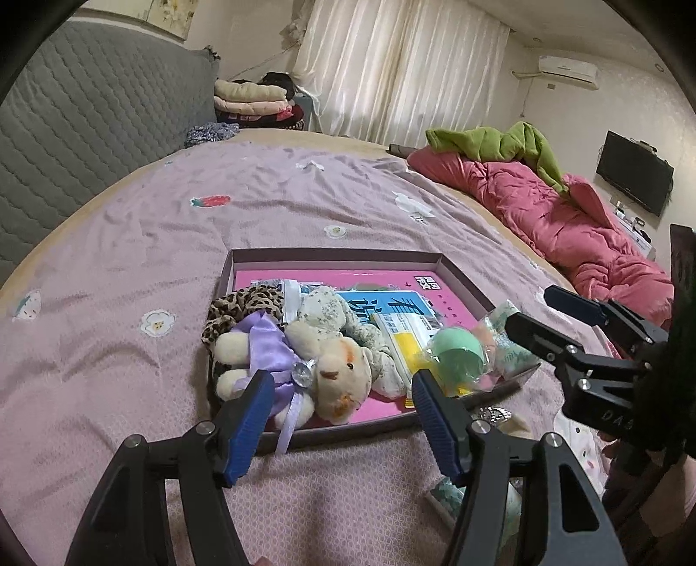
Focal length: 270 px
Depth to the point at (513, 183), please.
~760 millimeters
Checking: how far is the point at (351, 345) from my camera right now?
~184 millimeters
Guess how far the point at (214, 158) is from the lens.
~598 millimeters
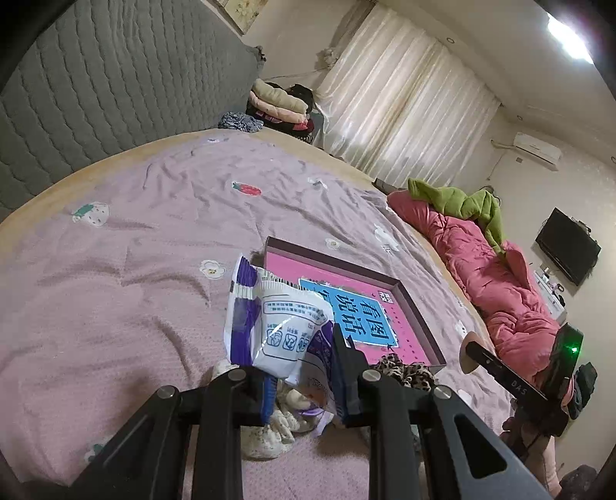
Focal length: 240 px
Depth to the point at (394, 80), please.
~1934 millimeters
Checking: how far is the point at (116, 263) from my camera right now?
~215 millimeters
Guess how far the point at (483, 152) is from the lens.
~2361 millimeters
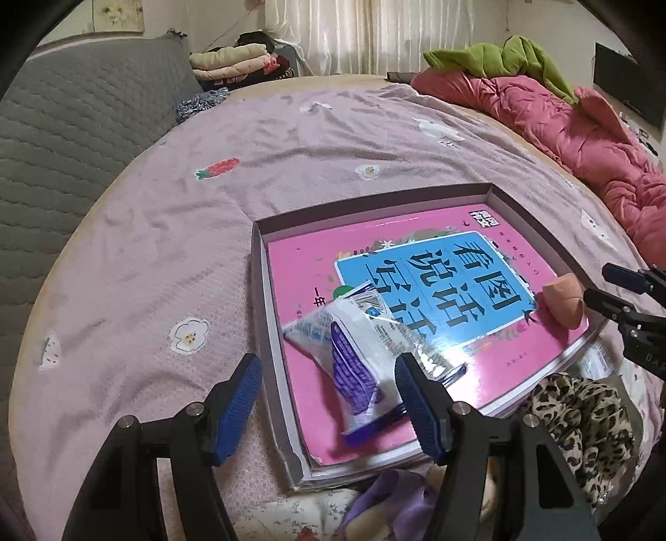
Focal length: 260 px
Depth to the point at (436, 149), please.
~354 millimeters
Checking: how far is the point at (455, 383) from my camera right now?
~149 millimeters
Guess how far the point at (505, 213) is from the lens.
~254 millimeters
